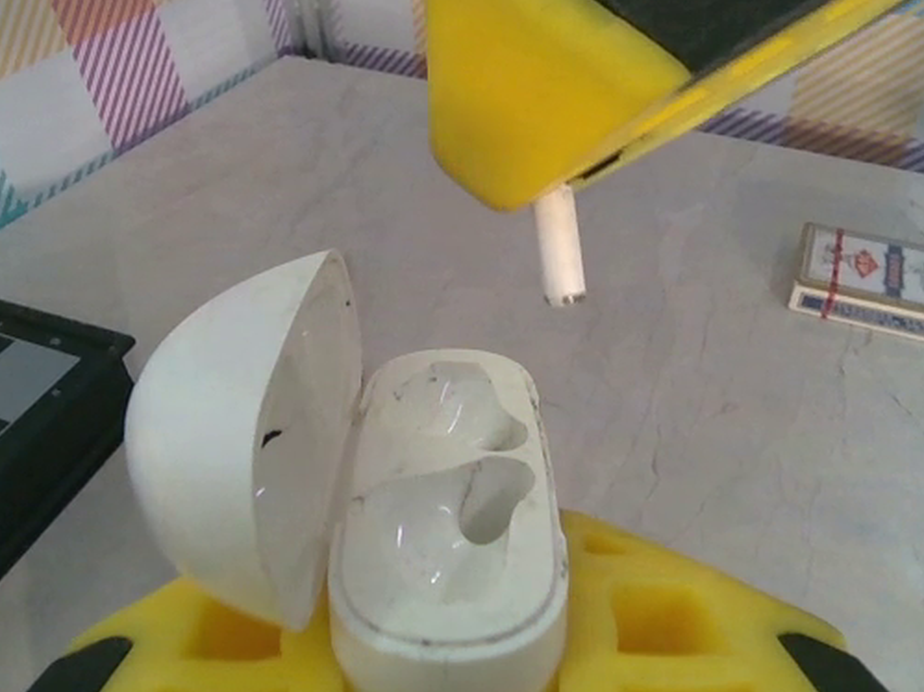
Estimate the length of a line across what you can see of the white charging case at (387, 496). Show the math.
Physical size ≈ 4.1 cm
Endpoints: (168, 336), (564, 626)
Size in pixels = √((564 - 168)² + (626 - 336)²) = 491 px
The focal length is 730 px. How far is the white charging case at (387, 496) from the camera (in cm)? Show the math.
Distance from the camera = focal length × physical size / size in pixels = 730 × 4.1 / 491 = 6.1 cm
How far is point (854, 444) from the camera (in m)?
0.32
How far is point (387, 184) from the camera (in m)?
0.51
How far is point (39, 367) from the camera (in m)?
0.33
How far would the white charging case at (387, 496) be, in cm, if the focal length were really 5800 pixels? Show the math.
Distance from the camera = focal length × physical size / size in pixels = 5800 × 4.1 / 491 = 48.4 cm
